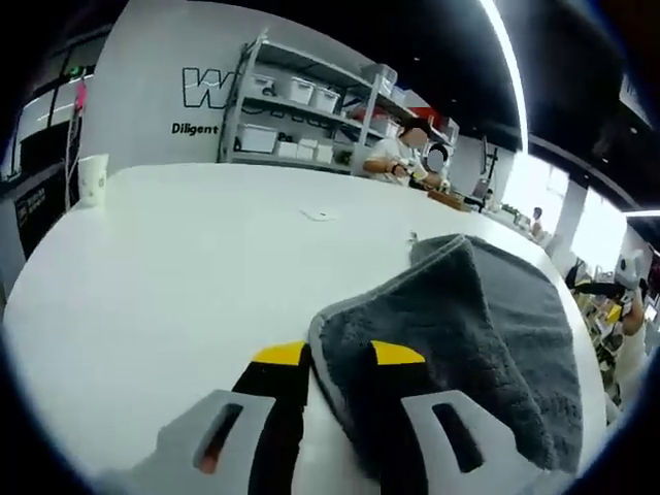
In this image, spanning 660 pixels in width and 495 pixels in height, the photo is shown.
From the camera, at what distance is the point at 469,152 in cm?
488.2

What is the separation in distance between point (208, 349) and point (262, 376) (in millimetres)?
59

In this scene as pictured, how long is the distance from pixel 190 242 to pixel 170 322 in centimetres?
11.7

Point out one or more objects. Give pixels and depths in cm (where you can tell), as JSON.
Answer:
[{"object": "paper cup", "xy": [93, 177]}, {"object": "dark grey towel", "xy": [485, 320], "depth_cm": 14.0}, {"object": "round white table", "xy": [175, 268], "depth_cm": 15.7}, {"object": "small white scrap", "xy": [318, 216], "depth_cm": 37.6}]

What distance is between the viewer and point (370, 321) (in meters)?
0.148

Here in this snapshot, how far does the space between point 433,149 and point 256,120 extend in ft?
6.695

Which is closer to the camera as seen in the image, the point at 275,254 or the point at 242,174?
the point at 275,254

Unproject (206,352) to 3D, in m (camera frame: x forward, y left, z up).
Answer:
(0.102, 0.076, -0.062)

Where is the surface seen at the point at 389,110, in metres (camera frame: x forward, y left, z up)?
(2.950, -0.885, 2.190)

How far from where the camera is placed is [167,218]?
0.236 metres

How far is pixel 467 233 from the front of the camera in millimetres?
606

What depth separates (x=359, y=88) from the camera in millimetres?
2272

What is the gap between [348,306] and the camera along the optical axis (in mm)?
154

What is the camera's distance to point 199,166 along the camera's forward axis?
61.5cm

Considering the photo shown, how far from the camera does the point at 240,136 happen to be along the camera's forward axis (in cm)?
182.7

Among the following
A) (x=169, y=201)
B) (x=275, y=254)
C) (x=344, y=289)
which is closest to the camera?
(x=344, y=289)

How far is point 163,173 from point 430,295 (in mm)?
685

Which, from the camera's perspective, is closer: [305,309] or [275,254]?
[305,309]
